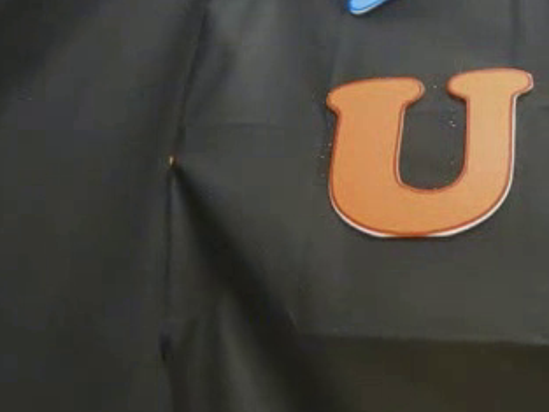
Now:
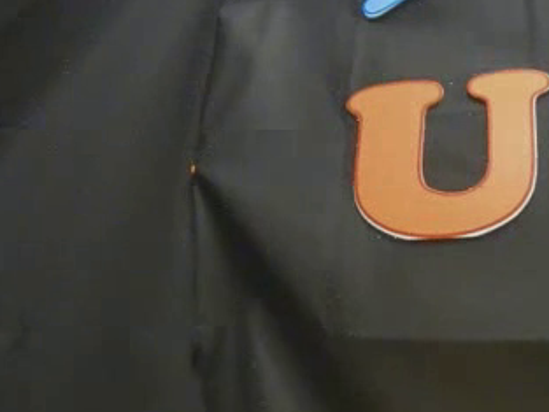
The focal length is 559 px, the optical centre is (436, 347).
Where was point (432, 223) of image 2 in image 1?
[405, 220]
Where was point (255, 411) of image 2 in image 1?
[221, 405]
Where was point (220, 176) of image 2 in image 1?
[196, 168]
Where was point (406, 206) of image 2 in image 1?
[380, 202]
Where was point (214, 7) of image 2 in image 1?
[202, 0]
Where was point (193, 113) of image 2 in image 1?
[175, 104]
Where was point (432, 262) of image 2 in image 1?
[404, 259]
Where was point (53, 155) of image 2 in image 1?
[33, 141]
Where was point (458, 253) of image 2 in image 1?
[430, 251]
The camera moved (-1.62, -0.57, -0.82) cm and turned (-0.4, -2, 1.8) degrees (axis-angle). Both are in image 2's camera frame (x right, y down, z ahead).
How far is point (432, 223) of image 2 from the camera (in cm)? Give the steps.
In image 1: (405, 220)
Lens distortion: too large to triangulate
Estimated depth ≈ 75.2 cm
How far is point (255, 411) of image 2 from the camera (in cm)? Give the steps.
In image 1: (221, 405)
Lens distortion: too large to triangulate
Estimated depth ≈ 84.5 cm
